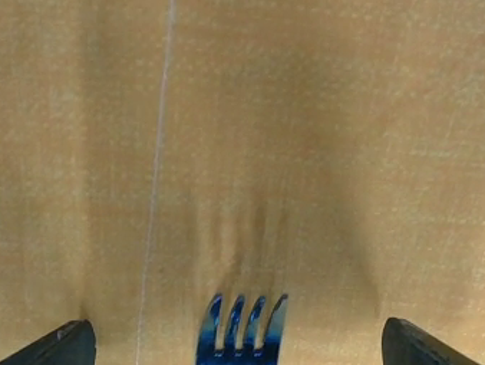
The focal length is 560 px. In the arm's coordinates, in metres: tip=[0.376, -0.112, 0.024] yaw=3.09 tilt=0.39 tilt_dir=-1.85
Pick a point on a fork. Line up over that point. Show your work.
Fork: pixel (238, 349)
Where the gripper would land: (234, 322)
Offset right in the image ≈ 0.002 m
Offset up in the image ≈ -0.010 m
Image right, in the arm's axes = (cos(yaw), sin(yaw)) = (cos(3.09), sin(3.09)) = (-0.999, 0.052)
Image up, in the arm's axes = (-sin(yaw), cos(yaw)) = (-0.052, -0.999)
Move = offset right × image right + offset up × image up = 0.002 × (-0.999, 0.052) + (-0.010) × (-0.052, -0.999) = (-0.001, 0.010) m
New position = tip + move = (0.376, -0.112) + (-0.001, 0.010) = (0.375, -0.102) m
Length of the move = √((-0.001)² + 0.010²) = 0.010 m
Lined up before moving (within 0.02 m)? 0.010 < 0.02, so yes
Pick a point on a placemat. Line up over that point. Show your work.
Placemat: pixel (369, 132)
Where the gripper would land: (234, 322)
Offset right in the image ≈ 0.031 m
Offset up in the image ≈ 0.053 m
Image right, in the arm's axes = (cos(yaw), sin(yaw)) = (cos(3.09), sin(3.09)) = (-0.999, 0.052)
Image up, in the arm's axes = (-sin(yaw), cos(yaw)) = (-0.052, -0.999)
Move = offset right × image right + offset up × image up = 0.031 × (-0.999, 0.052) + 0.053 × (-0.052, -0.999) = (-0.034, -0.051) m
New position = tip + move = (0.376, -0.112) + (-0.034, -0.051) = (0.342, -0.163) m
Length of the move = √((-0.034)² + (-0.051)²) = 0.061 m
Lined up before moving (within 0.02 m)? 0.061 ≥ 0.02, so no
